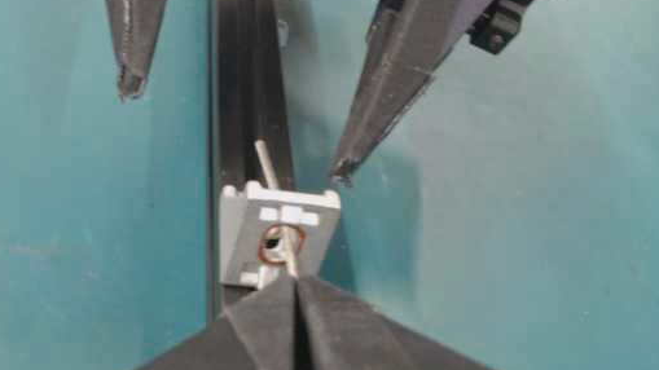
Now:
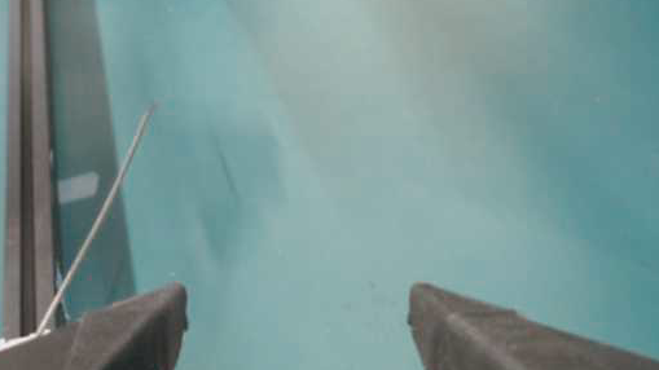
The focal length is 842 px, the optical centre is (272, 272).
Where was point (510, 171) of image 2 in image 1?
out of view
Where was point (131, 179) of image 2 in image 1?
[327, 41]
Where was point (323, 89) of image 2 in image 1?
[552, 15]
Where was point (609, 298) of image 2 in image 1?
out of view
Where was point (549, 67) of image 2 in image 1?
out of view
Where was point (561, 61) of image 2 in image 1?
out of view
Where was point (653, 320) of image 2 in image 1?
out of view
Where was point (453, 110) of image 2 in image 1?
out of view
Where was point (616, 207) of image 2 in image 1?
out of view
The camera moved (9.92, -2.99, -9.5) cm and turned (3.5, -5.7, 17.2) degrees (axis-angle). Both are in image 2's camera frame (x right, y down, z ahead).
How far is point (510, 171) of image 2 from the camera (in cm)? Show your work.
Same point in image 1: out of view, so can't triangulate
Depth by eye ≈ 41.2 cm
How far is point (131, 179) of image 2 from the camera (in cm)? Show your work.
Same point in image 1: (327, 41)
Lens distortion: small
Without the rotation = (327, 41) rotated by (-3.5, 5.7, -17.2) degrees = (346, 75)
Disparity in x = 346 - 131 = 215 px
Pixels from centre = 346 - 272 = 74 px
Depth = (focal length · move right - pixels from centre · move ahead) / disparity = (842 · 9.92 - 74 · (-9.5)) / 215 = (8352.64 - (-703)) / 215 = 9055.64 / 215 = 42.1 cm
